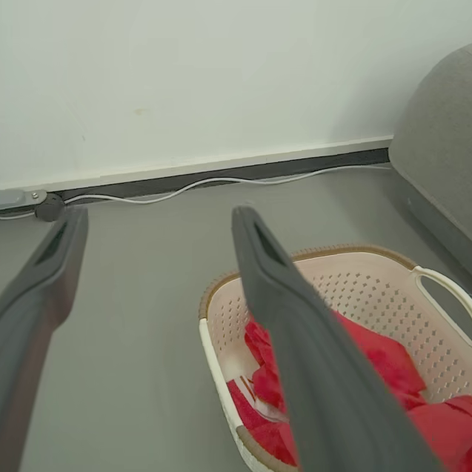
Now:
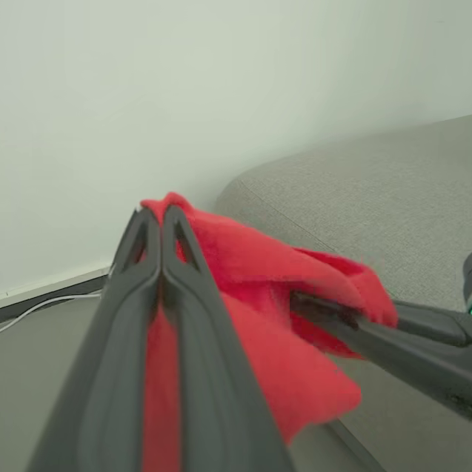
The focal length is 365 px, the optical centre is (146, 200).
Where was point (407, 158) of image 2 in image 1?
out of view
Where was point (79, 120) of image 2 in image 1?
out of view
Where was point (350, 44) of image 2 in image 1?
out of view
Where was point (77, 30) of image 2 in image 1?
out of view
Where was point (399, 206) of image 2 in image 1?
out of view
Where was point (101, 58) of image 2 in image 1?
out of view
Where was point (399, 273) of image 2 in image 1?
out of view
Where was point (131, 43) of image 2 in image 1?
out of view
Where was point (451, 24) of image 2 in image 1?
out of view
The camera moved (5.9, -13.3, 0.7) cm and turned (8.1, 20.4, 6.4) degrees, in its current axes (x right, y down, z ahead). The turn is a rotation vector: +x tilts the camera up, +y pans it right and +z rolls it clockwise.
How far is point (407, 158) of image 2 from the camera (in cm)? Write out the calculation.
Match in image 1: out of view, so can't triangulate
Estimated depth ≈ 63.4 cm
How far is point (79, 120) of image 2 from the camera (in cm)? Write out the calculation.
Match in image 1: out of view, so can't triangulate
Estimated depth ≈ 56.8 cm
